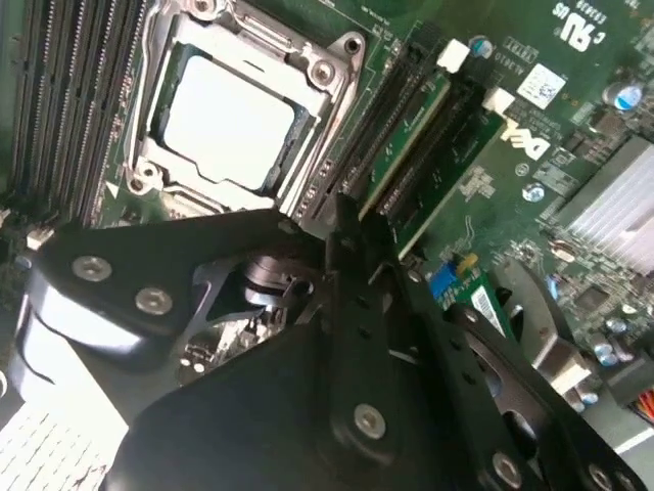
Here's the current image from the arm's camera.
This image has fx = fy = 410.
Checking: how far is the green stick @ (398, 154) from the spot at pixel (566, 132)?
Best guess: 3 in.
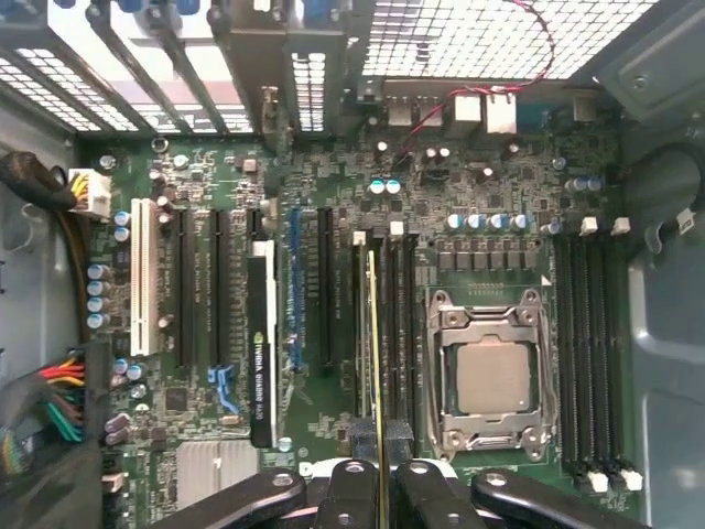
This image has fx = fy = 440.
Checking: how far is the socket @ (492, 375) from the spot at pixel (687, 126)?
Best guess: 6 in.
